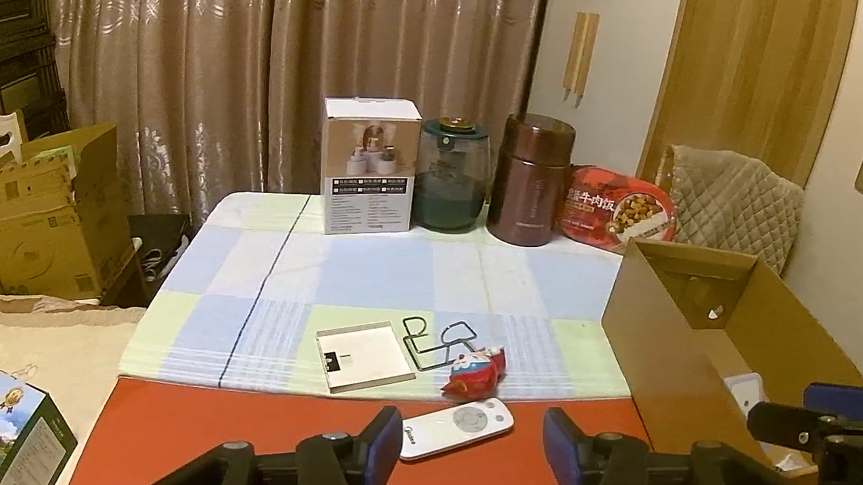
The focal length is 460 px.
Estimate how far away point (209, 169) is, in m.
1.416
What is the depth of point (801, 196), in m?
0.822
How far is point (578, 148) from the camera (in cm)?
107.7
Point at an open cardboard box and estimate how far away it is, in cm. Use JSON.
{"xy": [670, 358], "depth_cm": 40.1}
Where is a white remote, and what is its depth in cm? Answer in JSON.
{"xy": [457, 428], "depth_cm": 39.9}
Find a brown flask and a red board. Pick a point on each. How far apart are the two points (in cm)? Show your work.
Brown flask: at (533, 178), depth ≈ 65.8 cm
Red board: at (183, 437), depth ≈ 34.2 cm
Gap in the image plane ≈ 47.0 cm
Depth gap = 65.8 − 34.2 = 31.6 cm
Distance = √(gap in the image plane² + depth gap²) = √(47.0² + 31.6²) = 56.6 cm
